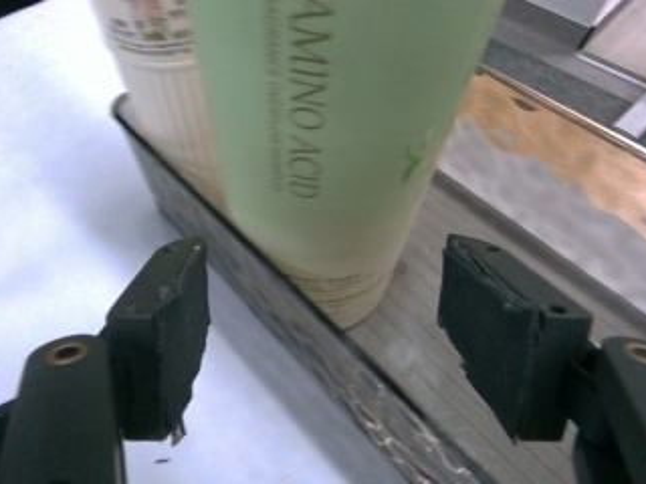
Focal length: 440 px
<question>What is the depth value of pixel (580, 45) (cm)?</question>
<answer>142.3 cm</answer>
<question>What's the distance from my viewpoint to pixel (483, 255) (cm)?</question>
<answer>9.5 cm</answer>
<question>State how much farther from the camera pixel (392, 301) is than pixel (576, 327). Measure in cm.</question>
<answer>16.1 cm</answer>
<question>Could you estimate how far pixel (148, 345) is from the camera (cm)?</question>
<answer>6.7 cm</answer>
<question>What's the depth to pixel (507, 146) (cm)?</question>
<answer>23.8 cm</answer>
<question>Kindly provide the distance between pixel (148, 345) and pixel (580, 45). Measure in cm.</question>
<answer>170.7 cm</answer>
